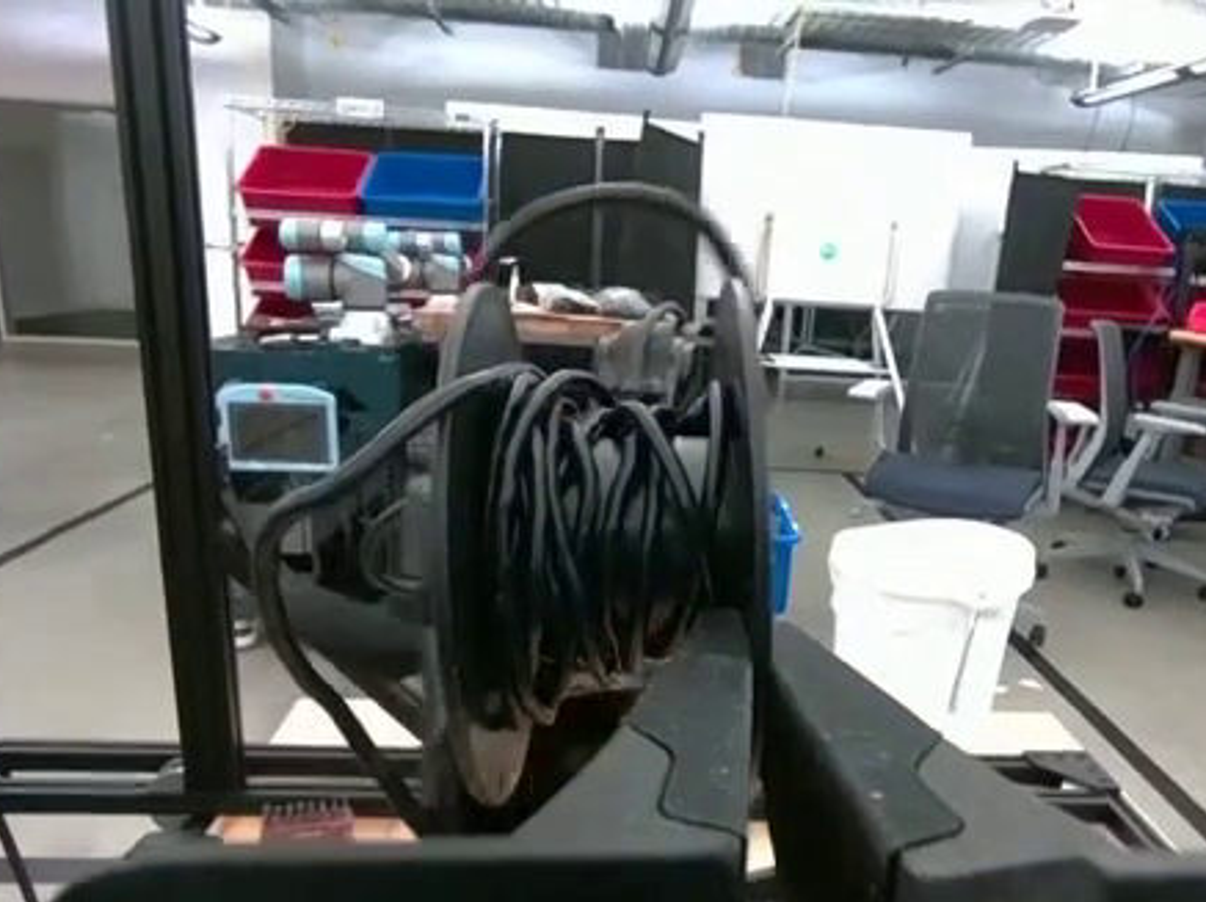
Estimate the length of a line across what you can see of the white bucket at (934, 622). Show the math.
True span: about 41.0 cm
Edges: (831, 585), (1006, 643)
Span in pixels = sqrt((1006 - 831)^2 + (643 - 585)^2) = 184 px
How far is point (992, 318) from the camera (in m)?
2.942
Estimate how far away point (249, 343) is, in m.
2.304
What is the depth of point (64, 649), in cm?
241.7
